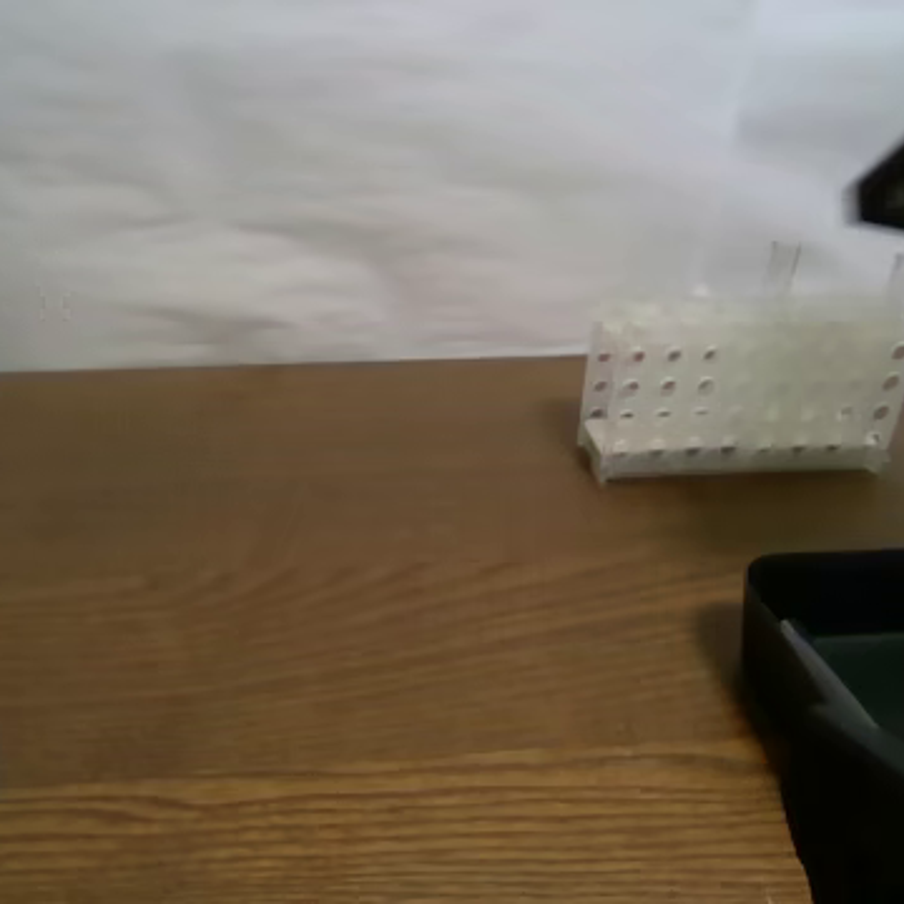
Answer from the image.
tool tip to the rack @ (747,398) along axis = 37 centimetres
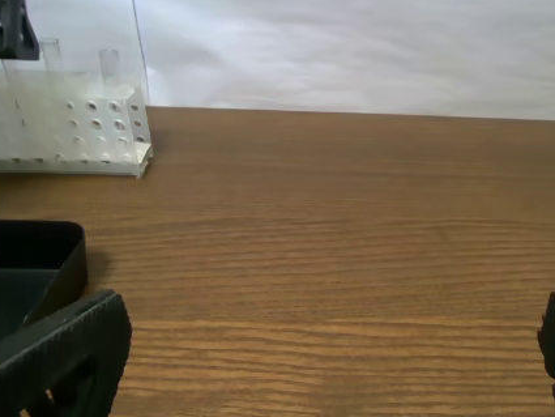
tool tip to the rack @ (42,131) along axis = 30 centimetres
